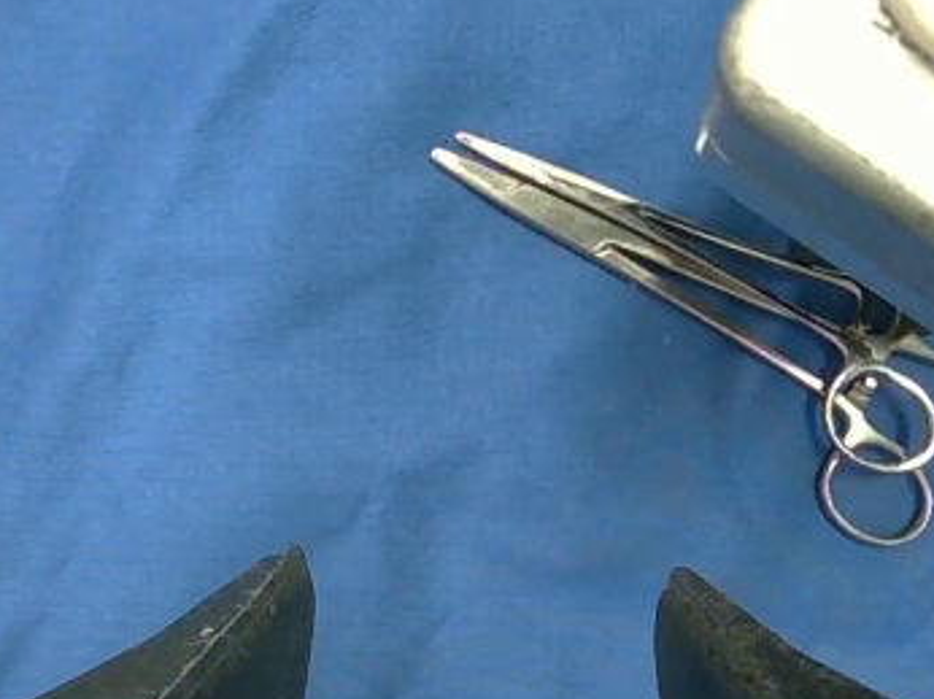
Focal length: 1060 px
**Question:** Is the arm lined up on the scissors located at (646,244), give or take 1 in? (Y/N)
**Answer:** N

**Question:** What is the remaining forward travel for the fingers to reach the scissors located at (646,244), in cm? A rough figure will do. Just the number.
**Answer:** 11

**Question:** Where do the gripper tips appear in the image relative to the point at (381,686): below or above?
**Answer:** above

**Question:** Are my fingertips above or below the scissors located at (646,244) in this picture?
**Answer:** below

